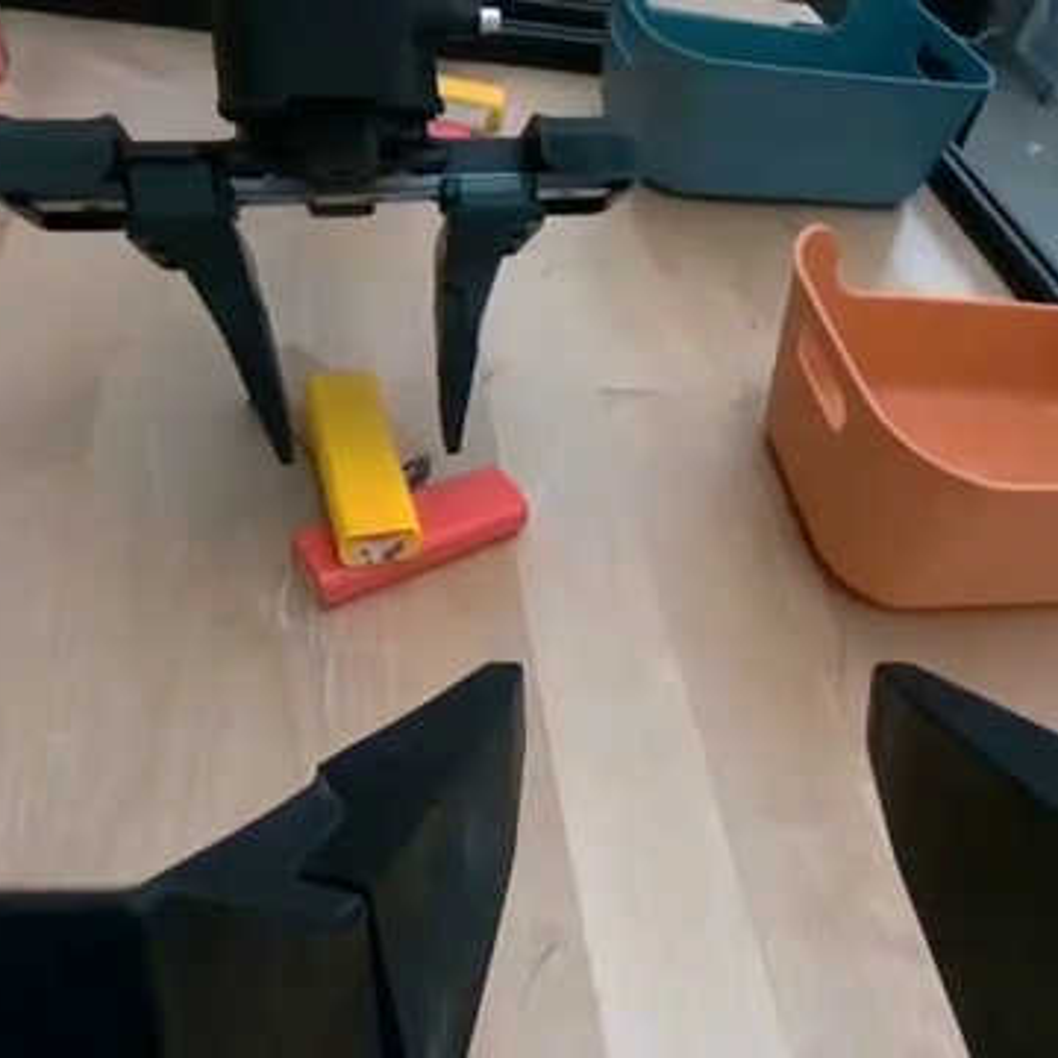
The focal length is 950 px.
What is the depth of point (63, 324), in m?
0.355
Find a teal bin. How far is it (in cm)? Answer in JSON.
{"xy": [771, 113], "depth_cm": 47.9}
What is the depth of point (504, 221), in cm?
28.7
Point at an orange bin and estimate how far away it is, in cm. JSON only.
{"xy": [1038, 454], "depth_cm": 41.7}
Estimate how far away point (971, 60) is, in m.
0.525
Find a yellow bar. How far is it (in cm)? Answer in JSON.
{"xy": [354, 442], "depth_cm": 30.5}
